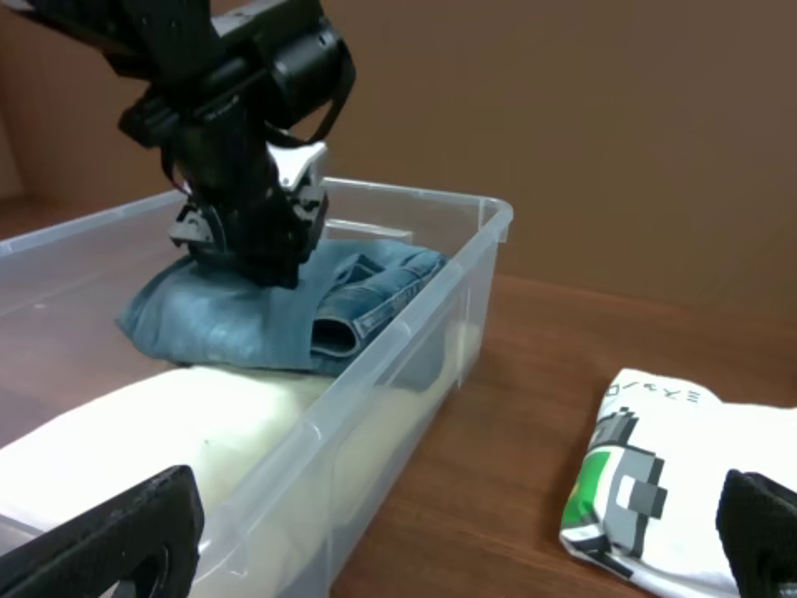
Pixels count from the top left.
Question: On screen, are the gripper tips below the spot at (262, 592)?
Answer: no

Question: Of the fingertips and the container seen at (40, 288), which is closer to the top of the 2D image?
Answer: the container seen at (40, 288)

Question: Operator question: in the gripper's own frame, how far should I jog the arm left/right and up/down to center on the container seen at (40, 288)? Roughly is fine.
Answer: left: 0.28m; down: 0.07m

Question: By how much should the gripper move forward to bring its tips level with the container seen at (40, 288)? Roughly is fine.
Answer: roughly 0.24m

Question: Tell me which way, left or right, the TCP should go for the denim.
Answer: left

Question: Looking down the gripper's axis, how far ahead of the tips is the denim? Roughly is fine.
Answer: roughly 0.26m

